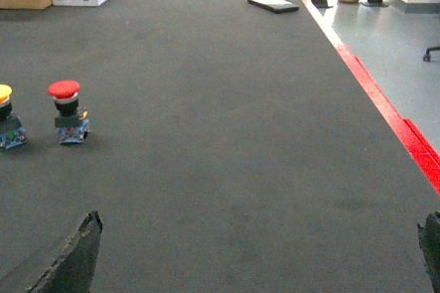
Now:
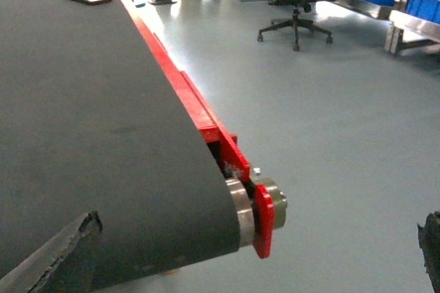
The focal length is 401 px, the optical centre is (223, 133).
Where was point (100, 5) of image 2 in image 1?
[286, 14]
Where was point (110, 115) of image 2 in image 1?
[327, 174]
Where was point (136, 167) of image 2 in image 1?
[383, 275]
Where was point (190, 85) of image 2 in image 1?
[421, 141]
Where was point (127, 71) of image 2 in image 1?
[334, 107]
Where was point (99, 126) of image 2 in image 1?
[317, 189]
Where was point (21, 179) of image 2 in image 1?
[231, 257]
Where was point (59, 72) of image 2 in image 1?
[254, 96]
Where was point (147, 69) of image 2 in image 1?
[358, 108]
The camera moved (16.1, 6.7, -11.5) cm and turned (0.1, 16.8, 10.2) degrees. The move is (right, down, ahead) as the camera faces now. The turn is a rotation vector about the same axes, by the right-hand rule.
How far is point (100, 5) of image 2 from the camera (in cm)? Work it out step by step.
In image 1: (286, 14)
Lens distortion: small
Corrected for the turn = (286, 14) rotated by (-0.1, -16.8, -10.2) degrees = (146, 15)
Shift in x = 146 - 100 = 46 px
Pixels from centre = 146 - 223 = -77 px
Depth = (focal length * move right - pixels from centre * move ahead) / shift = (401 * 16.1 - (-77) * (-11.5)) / 46 = (6456.1 - 885.5) / 46 = 5570.6 / 46 = 121.1 cm
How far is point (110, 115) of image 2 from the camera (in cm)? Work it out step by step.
In image 1: (327, 174)
Lens distortion: small
Corrected for the turn = (327, 174) rotated by (-0.1, -16.8, -10.2) degrees = (213, 165)
Shift in x = 213 - 110 = 103 px
Pixels from centre = 213 - 223 = -10 px
Depth = (focal length * move right - pixels from centre * move ahead) / shift = (401 * 16.1 - (-10) * (-11.5)) / 103 = (6456.1 - 115) / 103 = 6341.1 / 103 = 61.6 cm
